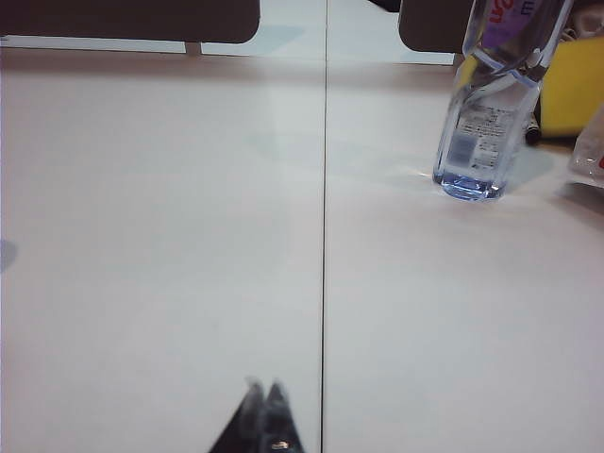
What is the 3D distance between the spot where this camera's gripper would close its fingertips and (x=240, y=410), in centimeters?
12.9

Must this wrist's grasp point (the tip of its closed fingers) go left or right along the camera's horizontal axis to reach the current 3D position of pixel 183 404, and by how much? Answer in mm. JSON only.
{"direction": "left", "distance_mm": 52}

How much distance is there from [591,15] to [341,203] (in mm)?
337

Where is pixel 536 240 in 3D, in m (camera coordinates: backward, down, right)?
(-0.325, 0.011, 0.172)

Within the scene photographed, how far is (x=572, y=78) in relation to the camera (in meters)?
0.436

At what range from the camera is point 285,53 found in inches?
26.34

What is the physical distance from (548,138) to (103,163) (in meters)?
0.448

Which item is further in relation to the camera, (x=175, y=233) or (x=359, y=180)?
(x=359, y=180)

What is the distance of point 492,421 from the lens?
21.2cm

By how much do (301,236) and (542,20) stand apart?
0.212 metres

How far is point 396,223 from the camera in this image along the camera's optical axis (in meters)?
0.336

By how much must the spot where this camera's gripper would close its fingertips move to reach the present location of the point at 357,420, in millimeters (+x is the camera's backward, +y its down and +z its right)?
(-114, 58, 33)

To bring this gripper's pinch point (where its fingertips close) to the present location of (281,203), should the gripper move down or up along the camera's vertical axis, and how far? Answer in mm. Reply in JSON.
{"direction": "up", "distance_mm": 55}

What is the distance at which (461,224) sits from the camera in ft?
1.107

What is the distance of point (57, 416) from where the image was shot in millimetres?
207

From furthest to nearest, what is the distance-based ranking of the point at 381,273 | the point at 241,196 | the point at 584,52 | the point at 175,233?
the point at 584,52 > the point at 241,196 > the point at 175,233 > the point at 381,273

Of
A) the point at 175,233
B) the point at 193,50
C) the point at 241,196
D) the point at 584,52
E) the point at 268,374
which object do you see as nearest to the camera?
the point at 268,374

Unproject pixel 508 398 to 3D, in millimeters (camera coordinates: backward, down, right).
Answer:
(-221, 89, 103)

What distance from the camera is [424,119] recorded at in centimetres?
49.2

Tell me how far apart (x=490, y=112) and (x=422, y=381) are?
211 mm

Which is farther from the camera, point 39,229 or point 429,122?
point 429,122

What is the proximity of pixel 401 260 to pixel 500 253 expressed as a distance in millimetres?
74

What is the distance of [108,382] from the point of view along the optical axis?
0.727 ft

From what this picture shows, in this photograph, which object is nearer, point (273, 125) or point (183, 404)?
point (183, 404)

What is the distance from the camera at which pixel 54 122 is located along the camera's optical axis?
0.455 m

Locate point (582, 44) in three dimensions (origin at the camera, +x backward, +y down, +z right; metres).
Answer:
(-0.431, -0.181, 0.276)

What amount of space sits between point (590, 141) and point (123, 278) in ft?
1.201
